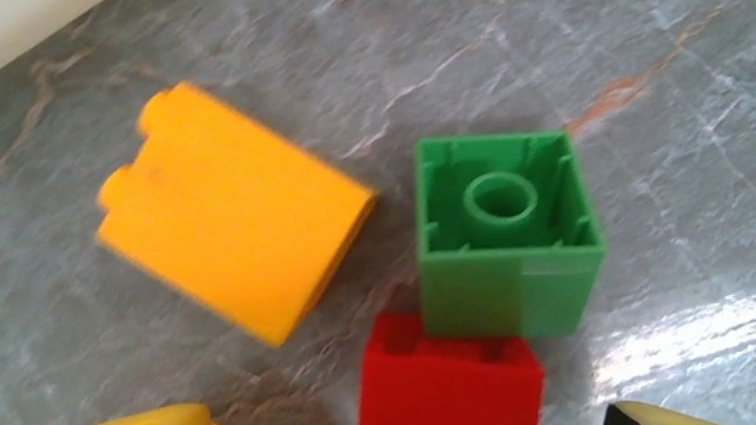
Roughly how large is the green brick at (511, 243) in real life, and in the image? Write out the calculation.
True size ≈ 4.1 cm
Endpoints: (506, 134), (516, 334)
Apparent size = sqrt((516 - 506)^2 + (334 - 134)^2) = 200 px
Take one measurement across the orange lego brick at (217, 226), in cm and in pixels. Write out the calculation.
True size ≈ 3.2 cm
Endpoints: (180, 290), (272, 134)
Apparent size = sqrt((272 - 180)^2 + (290 - 134)^2) = 181 px
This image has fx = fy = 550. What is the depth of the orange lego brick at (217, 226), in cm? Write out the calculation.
Depth = focal length * true size / apparent size = 550 * 3.2 / 181 = 9.7 cm
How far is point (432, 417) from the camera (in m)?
0.094
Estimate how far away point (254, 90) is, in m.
0.123
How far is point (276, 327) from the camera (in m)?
0.095
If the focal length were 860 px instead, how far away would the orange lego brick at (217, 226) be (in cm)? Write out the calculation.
Depth = focal length * true size / apparent size = 860 * 3.2 / 181 = 15.2 cm
